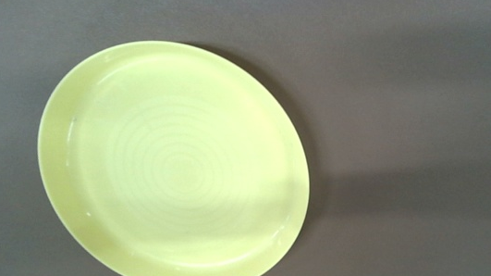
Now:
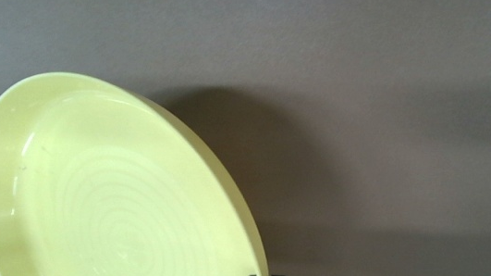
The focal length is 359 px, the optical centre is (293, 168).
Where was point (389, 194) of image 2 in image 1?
[346, 103]
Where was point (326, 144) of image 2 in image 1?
[285, 65]
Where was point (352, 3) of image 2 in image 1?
out of view
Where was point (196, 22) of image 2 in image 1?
out of view
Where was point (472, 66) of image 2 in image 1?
out of view
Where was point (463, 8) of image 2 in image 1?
out of view
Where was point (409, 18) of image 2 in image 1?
out of view
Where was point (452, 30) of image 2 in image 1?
out of view
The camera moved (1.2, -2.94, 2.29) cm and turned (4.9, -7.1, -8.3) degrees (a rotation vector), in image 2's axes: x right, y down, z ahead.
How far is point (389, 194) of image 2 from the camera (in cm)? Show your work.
Match in image 1: (346, 103)
Lens distortion: small
Without the rotation = (346, 103) rotated by (-4.9, 7.1, 8.3) degrees = (398, 145)
Shift in y = 145 − 194 = -49 px
Pixels from centre = 145 − 168 = -23 px
Depth = (focal length × move down − pixels from centre × move ahead) / shift = (359 × (-2.94) − (-23) × 2.29) / (-49) = (-1055.46 − (-52.67)) / (-49) = -1002.79 / (-49) = 20.5 cm
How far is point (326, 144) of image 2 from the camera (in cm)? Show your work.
Match in image 1: (285, 65)
Lens distortion: small
Without the rotation = (285, 65) rotated by (-4.9, 7.1, 8.3) degrees = (342, 100)
Shift in y = 100 − 144 = -44 px
Pixels from centre = 100 − 168 = -68 px
Depth = (focal length × move down − pixels from centre × move ahead) / shift = (359 × (-2.94) − (-68) × 2.29) / (-44) = (-1055.46 − (-155.72)) / (-44) = -899.74 / (-44) = 20.4 cm
